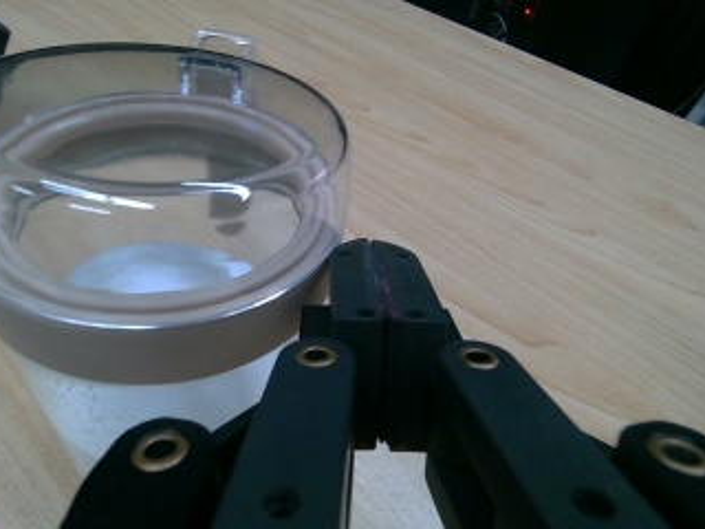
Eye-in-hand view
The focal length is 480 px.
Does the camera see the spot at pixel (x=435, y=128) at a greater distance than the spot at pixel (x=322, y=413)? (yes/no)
Yes
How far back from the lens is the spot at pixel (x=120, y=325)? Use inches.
3.2 in
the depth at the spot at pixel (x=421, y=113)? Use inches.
13.7 in
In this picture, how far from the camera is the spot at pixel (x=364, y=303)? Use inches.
3.3 in
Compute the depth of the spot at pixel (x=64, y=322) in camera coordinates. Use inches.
3.1 in
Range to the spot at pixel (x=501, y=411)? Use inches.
2.4 in
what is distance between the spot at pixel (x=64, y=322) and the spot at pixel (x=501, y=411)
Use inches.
2.8 in
